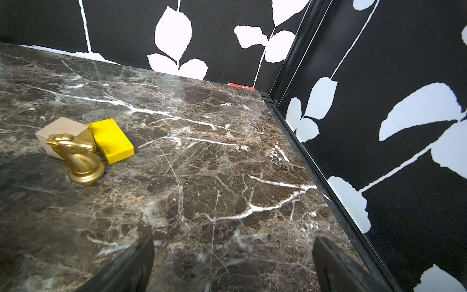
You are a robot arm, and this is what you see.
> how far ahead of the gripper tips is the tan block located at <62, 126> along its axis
10.0cm
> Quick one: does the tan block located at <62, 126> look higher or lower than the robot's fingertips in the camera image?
higher
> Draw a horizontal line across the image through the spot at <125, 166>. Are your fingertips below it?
yes
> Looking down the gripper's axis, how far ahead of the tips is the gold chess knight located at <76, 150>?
6.8cm
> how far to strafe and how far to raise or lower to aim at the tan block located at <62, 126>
17.9cm to the left / 3.2cm up
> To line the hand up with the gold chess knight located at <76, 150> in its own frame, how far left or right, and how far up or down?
14.1cm to the left / 2.2cm up
